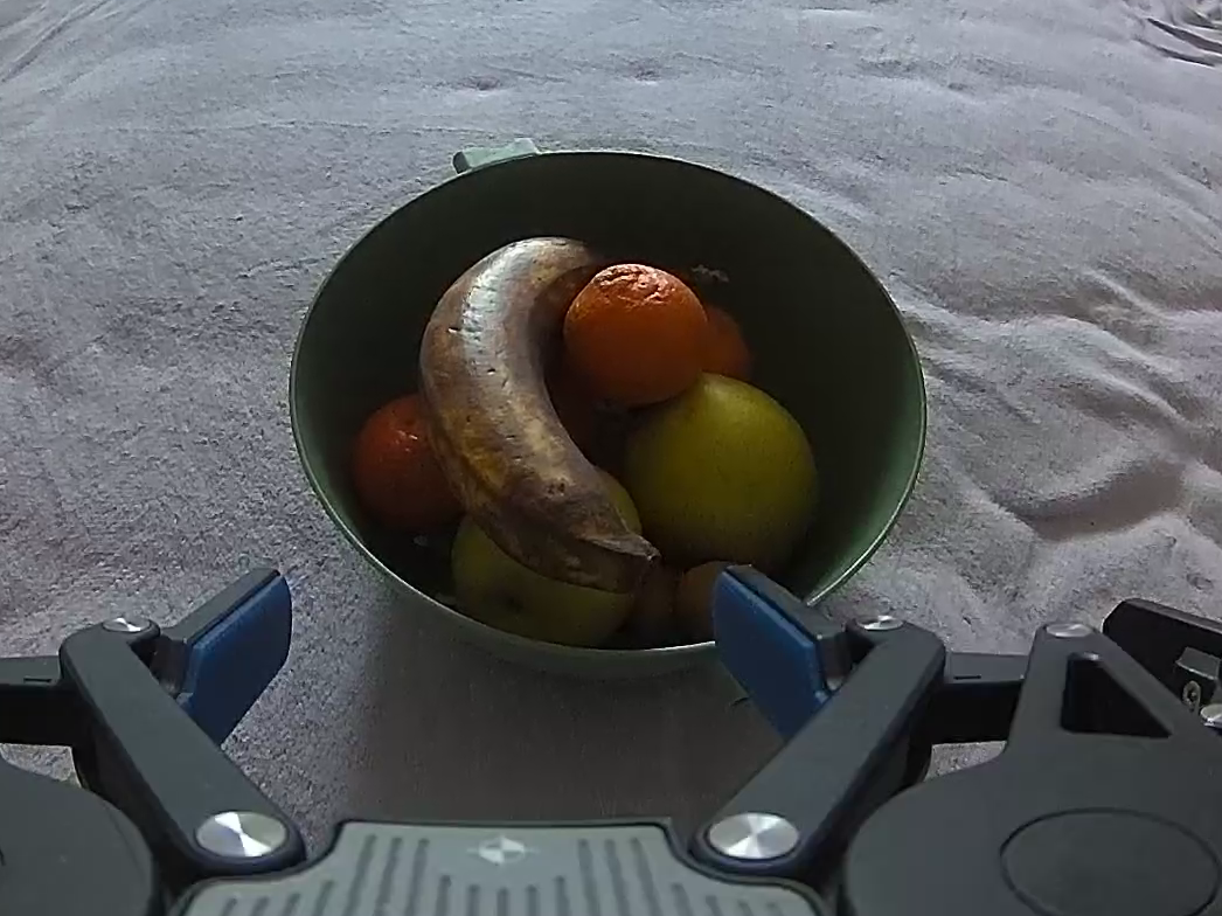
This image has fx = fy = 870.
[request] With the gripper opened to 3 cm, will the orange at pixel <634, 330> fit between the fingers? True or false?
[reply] False.
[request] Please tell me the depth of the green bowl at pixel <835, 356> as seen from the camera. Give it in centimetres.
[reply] That's 28.6 cm.
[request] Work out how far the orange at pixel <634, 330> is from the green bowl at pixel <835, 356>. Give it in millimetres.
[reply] Around 79 mm, point to point.
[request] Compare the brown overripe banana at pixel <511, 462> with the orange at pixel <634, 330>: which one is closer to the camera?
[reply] Closer: the brown overripe banana
